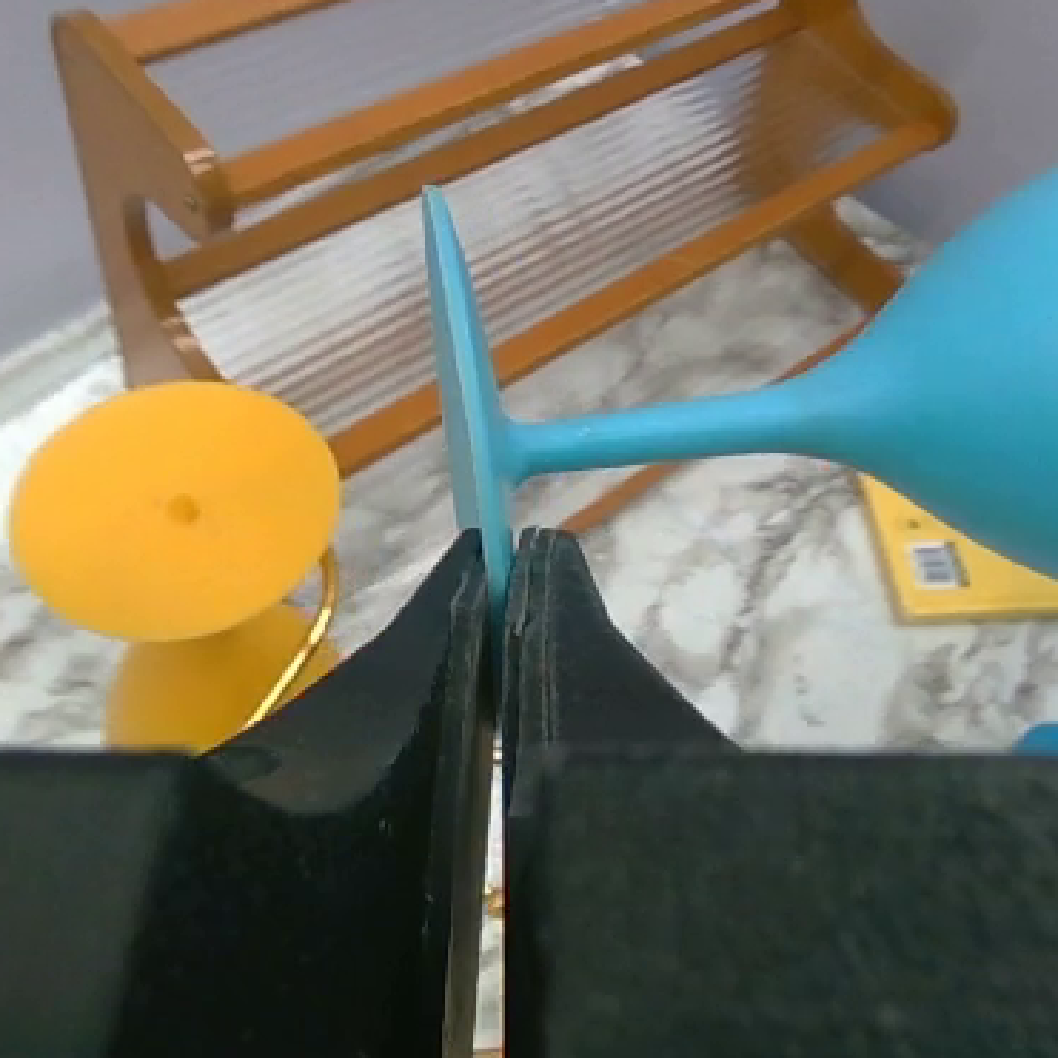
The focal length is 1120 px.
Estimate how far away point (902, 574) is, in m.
0.676
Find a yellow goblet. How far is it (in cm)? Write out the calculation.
Pixel: (178, 509)
Edge pixels: (70, 619), (338, 479)
Size in the image = sqrt((338 - 70)^2 + (619 - 479)^2) = 302 px
Real size: about 6.7 cm
Depth = focal length * real size / size in the image = 1120 * 6.7 / 302 = 24.8 cm
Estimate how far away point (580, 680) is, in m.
0.092
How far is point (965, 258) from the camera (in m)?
0.159
